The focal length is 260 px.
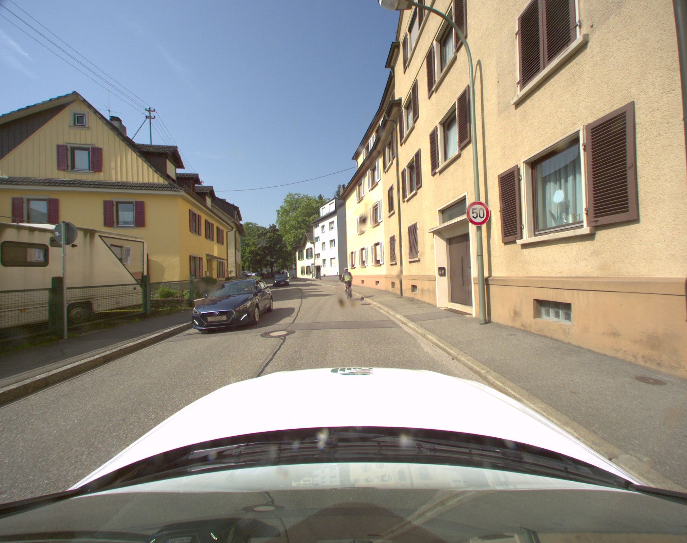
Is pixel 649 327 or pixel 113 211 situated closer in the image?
pixel 649 327

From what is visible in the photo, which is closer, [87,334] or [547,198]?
[547,198]

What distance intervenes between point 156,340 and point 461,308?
8.69m

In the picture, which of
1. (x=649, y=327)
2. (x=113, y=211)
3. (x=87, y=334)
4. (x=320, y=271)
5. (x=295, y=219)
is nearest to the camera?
(x=649, y=327)

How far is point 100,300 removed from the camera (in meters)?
8.93

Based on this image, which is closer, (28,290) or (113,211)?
(28,290)

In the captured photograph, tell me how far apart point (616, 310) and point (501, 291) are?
2292 mm

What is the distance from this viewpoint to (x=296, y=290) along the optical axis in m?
22.1

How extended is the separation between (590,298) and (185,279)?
16.4 meters

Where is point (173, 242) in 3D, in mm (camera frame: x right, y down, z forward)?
(-9178, -1433, 13496)

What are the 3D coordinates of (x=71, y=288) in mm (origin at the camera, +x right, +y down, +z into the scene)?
(-7406, 490, 6887)

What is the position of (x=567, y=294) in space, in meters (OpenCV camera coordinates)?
(3.61, 0.40, 4.24)

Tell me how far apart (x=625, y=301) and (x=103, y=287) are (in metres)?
11.9

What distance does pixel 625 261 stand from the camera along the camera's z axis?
137 inches

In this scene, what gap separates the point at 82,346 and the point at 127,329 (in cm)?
165

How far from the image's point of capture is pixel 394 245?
47.9 ft

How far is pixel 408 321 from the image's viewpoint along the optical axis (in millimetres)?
7301

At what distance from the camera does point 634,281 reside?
3296 millimetres

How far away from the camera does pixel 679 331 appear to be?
284 centimetres

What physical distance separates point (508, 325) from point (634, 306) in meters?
2.45

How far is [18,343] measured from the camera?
647 cm

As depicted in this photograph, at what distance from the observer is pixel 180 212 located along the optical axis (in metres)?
14.0

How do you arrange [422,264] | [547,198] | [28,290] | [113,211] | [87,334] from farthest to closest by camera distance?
[113,211] → [422,264] → [87,334] → [28,290] → [547,198]
